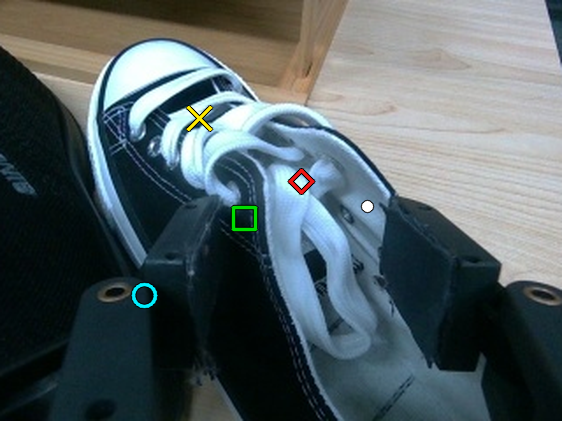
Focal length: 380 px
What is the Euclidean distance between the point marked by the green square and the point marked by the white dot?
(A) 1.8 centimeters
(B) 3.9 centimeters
(B)
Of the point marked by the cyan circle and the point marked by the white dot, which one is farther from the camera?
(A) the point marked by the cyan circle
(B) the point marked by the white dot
(B)
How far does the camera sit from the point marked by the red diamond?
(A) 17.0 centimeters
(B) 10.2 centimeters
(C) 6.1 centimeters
(B)
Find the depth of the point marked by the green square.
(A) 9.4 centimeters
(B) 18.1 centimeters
(A)
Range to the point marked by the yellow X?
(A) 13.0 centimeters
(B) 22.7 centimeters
(A)
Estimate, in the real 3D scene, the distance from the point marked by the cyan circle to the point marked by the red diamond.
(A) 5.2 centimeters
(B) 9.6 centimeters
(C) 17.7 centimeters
(A)
